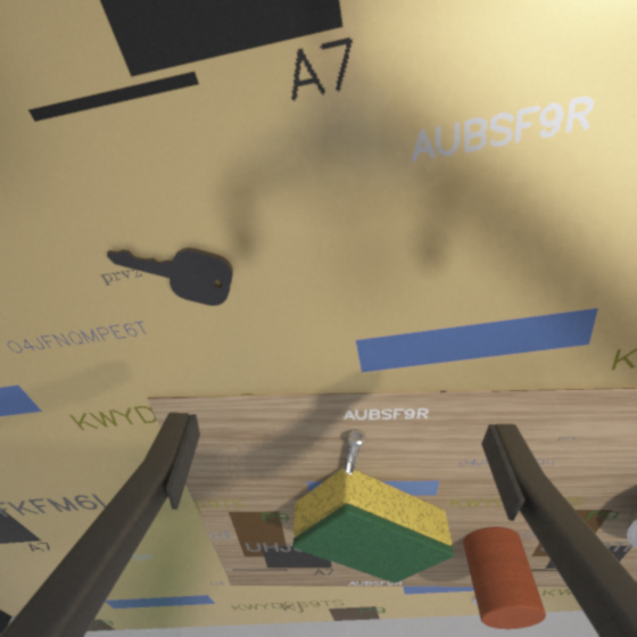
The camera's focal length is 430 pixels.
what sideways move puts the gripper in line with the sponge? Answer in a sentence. Seen from the wrist camera, the sponge is offset from the fingertips by 2.2 cm right.
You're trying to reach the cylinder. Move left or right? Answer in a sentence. To line up with the cylinder, the gripper must shift right.
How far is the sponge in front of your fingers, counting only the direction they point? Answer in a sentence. Moving straight along its axis, the tool tip reaches the level of the sponge after 3.3 cm.
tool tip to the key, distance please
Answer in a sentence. From the end effector fingertips to the key it is 8.9 cm.
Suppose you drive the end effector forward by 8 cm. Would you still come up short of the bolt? no
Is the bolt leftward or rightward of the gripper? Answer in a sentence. For alignment with the bolt, the direction of travel is right.
